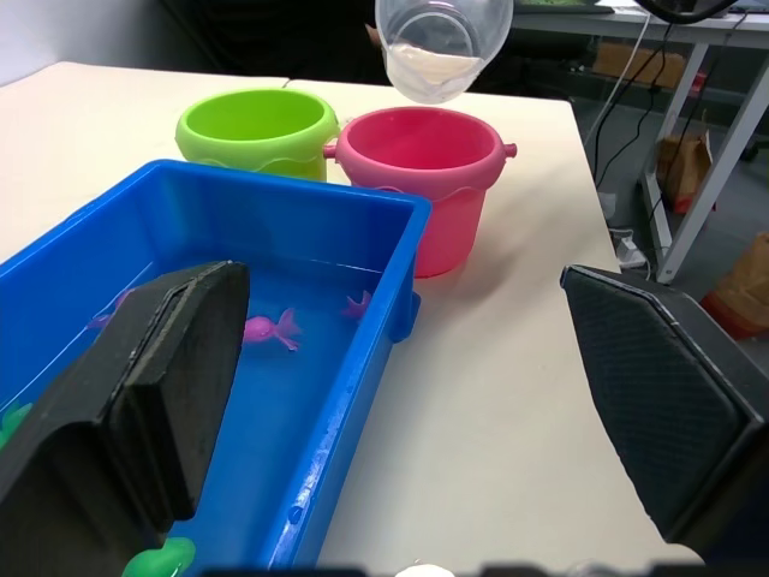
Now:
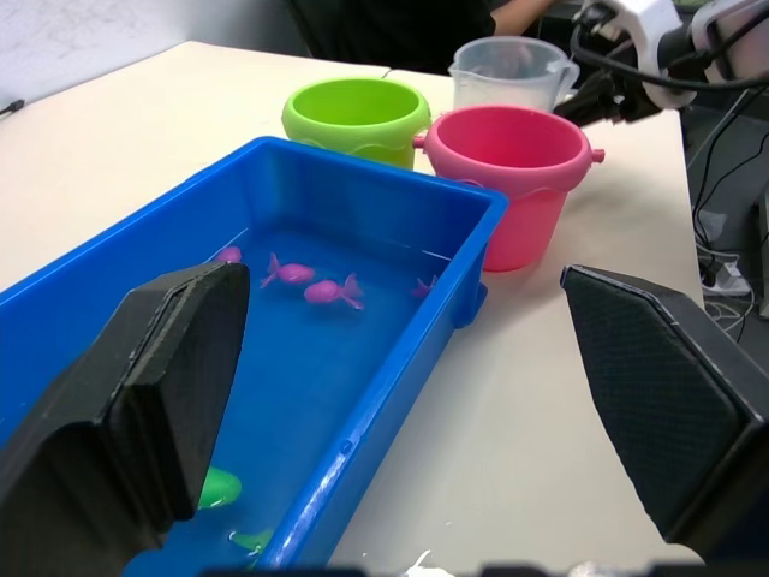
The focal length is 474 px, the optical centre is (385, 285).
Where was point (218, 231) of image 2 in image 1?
[115, 270]
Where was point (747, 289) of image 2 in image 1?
[644, 259]
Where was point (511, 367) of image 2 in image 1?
[455, 375]
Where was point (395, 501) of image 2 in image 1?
[358, 546]
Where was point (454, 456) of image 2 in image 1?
[413, 481]
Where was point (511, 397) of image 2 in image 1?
[460, 407]
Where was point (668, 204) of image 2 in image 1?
[579, 192]
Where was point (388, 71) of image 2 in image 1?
[287, 81]
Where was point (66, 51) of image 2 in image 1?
out of view
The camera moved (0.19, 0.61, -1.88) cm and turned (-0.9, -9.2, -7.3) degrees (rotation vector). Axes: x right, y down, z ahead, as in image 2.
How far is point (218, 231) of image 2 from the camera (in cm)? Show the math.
Match in image 1: (115, 270)
Lens distortion: small
Without the rotation = (115, 270) rotated by (0.9, 9.2, 7.3) degrees = (212, 237)
Parallax in x = 212 - 218 = -6 px, too small to triangulate
Estimated depth ≈ 32.9 cm
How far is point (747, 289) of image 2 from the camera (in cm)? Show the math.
Match in image 1: (644, 259)
Lens distortion: small
Without the rotation = (644, 259) rotated by (0.9, 9.2, 7.3) degrees = (755, 290)
Parallax in x = 755 - 747 = 8 px, too small to triangulate
Estimated depth ≈ 138.0 cm
